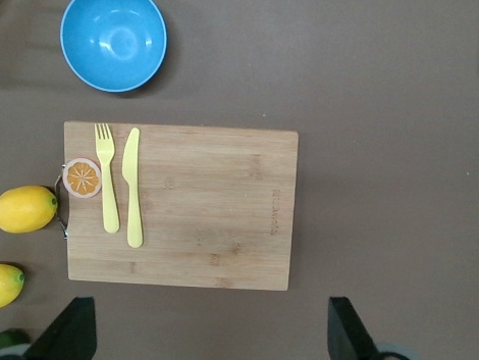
Prompt: to point at the orange at (82, 174) how must the gripper move in left right and up down
A. right by 21.1 centimetres / up by 0.1 centimetres B. left by 21.1 centimetres / up by 0.1 centimetres
Response: B.

Prompt: what's the in-plane offset to the yellow fork at (102, 131) from the tool tip's line
A. left by 17.8 centimetres / up by 6.3 centimetres B. right by 17.8 centimetres / up by 6.3 centimetres C. left by 17.8 centimetres / down by 6.3 centimetres D. right by 17.8 centimetres / down by 6.3 centimetres
Response: A.

Prompt: How far am I from the wooden cutting board at (217, 187), measured at the fingertips?
A. 74.2 centimetres B. 40.0 centimetres
Response: B.

Prompt: Compute the distance along the gripper's forward axis from the finger tips to the orange at (82, 174).
A. 39.5 centimetres B. 76.7 centimetres C. 289.2 centimetres D. 149.0 centimetres
Response: A.

